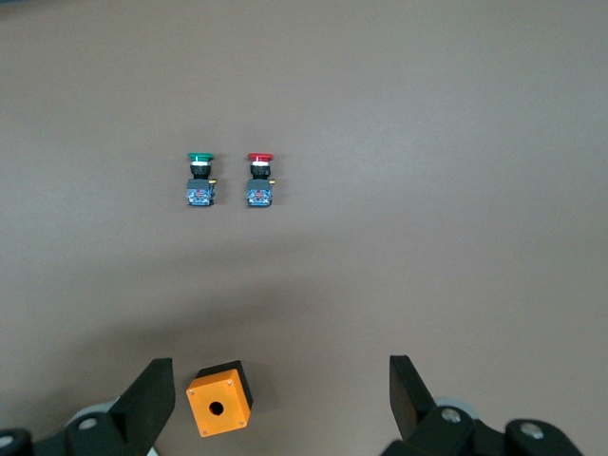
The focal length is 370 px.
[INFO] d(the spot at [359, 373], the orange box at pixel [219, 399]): 8.7 inches
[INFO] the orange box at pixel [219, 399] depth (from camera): 21.2 inches
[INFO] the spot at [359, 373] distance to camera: 23.5 inches
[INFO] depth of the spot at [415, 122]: 21.7 inches
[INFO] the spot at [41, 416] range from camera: 24.3 inches
